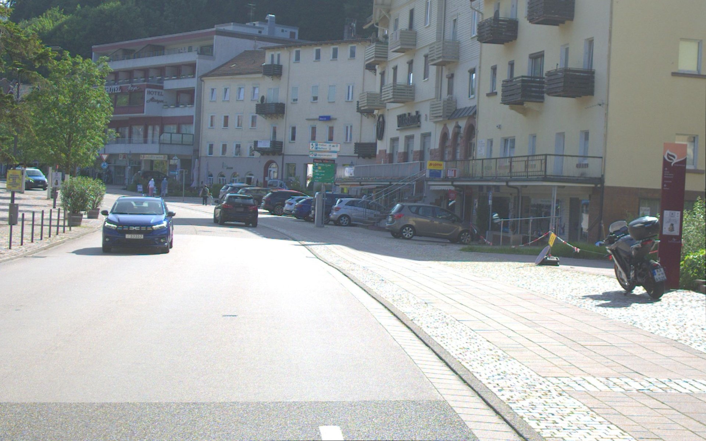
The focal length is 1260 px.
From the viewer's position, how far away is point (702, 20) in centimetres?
4917

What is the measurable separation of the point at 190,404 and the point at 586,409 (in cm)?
298

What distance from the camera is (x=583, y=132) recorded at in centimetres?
5229

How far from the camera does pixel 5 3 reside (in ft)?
138

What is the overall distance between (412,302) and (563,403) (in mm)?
9633

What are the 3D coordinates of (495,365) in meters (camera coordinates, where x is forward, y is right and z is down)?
(12.01, 1.38, 1.42)

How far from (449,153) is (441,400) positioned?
6315 centimetres

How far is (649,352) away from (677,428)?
4.70 metres

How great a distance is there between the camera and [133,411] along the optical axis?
9062 millimetres

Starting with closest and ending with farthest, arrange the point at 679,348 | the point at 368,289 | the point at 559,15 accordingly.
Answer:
the point at 679,348 → the point at 368,289 → the point at 559,15

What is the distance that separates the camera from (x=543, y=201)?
56.7 meters

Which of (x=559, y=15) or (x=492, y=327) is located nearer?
(x=492, y=327)

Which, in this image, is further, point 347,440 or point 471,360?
point 471,360

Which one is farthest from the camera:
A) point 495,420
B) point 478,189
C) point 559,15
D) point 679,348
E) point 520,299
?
point 478,189

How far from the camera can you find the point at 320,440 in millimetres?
7982

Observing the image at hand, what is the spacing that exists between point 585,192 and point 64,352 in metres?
39.6

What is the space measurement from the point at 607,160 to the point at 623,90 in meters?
2.79

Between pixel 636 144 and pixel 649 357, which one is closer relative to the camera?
pixel 649 357

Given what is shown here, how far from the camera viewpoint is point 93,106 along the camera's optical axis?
54040 millimetres

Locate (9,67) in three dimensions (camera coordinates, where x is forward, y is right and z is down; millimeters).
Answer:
(46638, -12616, -5456)

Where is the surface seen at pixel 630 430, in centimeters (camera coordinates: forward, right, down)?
(872, 193, 148)

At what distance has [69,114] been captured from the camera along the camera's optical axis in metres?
55.8

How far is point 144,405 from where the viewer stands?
939 centimetres
